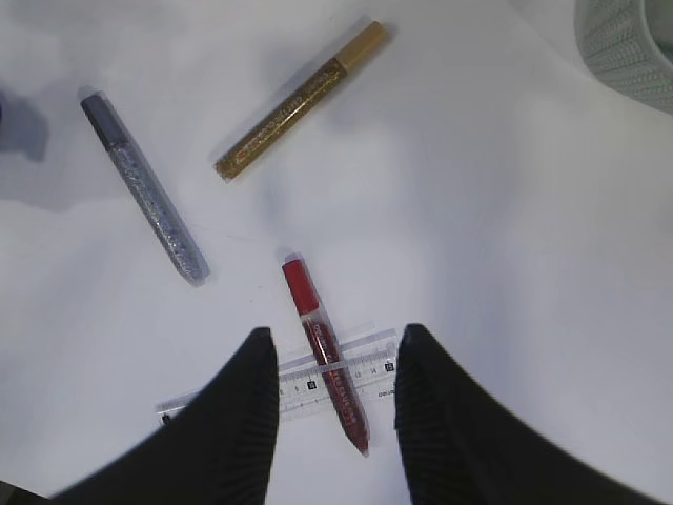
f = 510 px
Q1. Determine the axial distance between the fingertips and the red glue pen located at <315, 327>.
A1. Approx. 16.8 centimetres.

Q2. Please report the left/right offset of the red glue pen located at <315, 327> from the gripper.
A2. 0.8 centimetres left.

